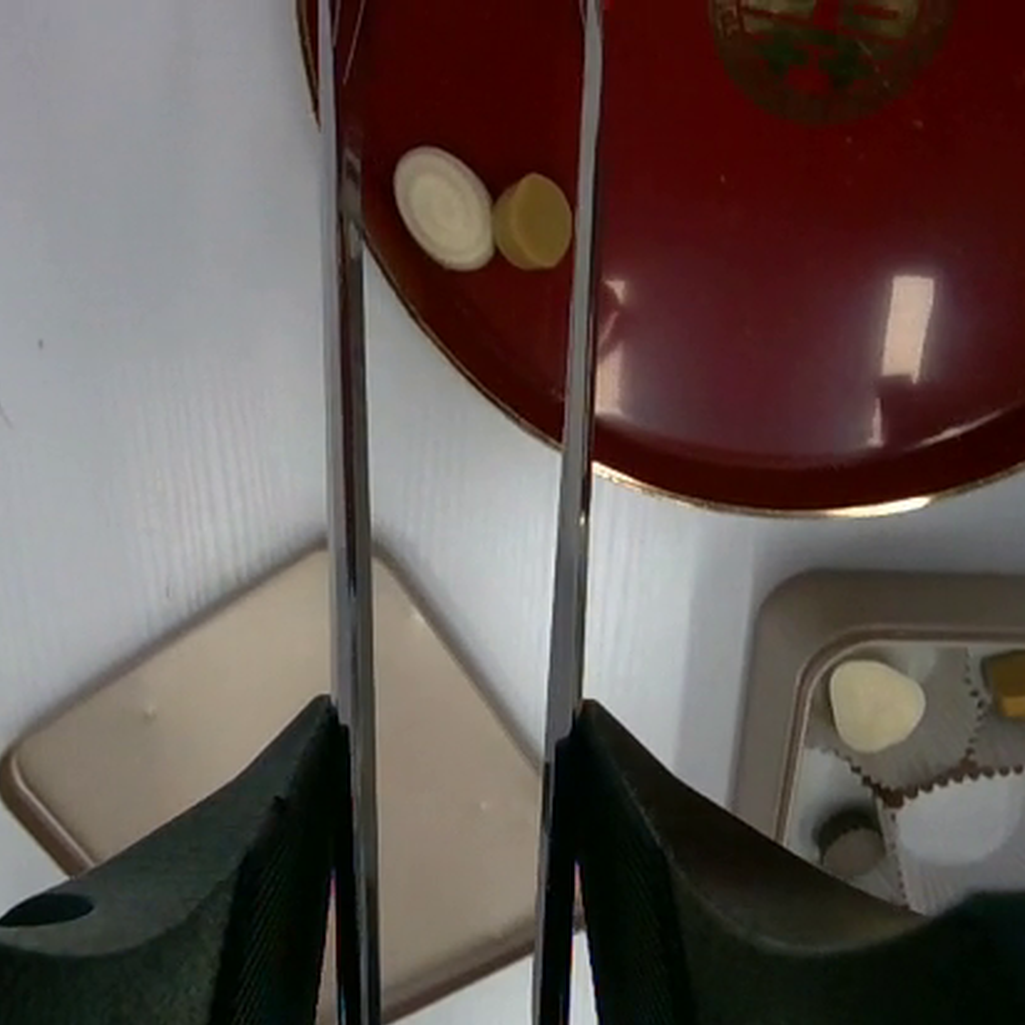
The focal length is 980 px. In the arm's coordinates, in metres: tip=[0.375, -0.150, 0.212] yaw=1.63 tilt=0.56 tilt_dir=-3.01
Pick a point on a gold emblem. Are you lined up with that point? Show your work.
Gold emblem: pixel (814, 60)
Where the gripper would land: (485, 475)
Error right in the image ≈ 0.095 m
Error up in the image ≈ 0.126 m
Image right, in the arm's axes = (cos(yaw), sin(yaw)) = (cos(1.63), sin(1.63)) = (-0.059, 0.998)
Image up, in the arm's axes = (-sin(yaw), cos(yaw)) = (-0.998, -0.059)
Move = error right × image right + error up × image up = 0.095 × (-0.059, 0.998) + 0.126 × (-0.998, -0.059) = (-0.131, 0.087) m
New position = tip + move = (0.375, -0.150) + (-0.131, 0.087) = (0.244, -0.063) m
Distance to move = √((-0.131)² + 0.087²) = 0.157 m
Lined up (within 0.02 m)? 0.157 ≥ 0.02, so no
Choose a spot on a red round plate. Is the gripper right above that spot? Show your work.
Red round plate: pixel (864, 210)
Where the gripper would land: (485, 475)
Error right in the image ≈ 0.114 m
Error up in the image ≈ 0.085 m
Image right, in the arm's axes = (cos(yaw), sin(yaw)) = (cos(1.63), sin(1.63)) = (-0.059, 0.998)
Image up, in the arm's axes = (-sin(yaw), cos(yaw)) = (-0.998, -0.059)
Move = error right × image right + error up × image up = 0.114 × (-0.059, 0.998) + 0.085 × (-0.998, -0.059) = (-0.092, 0.109) m
New position = tip + move = (0.375, -0.150) + (-0.092, 0.109) = (0.283, -0.041) m
Distance to move = √((-0.092)² + 0.109²) = 0.143 m
Lined up (within 0.02 m)? 0.143 ≥ 0.02, so no
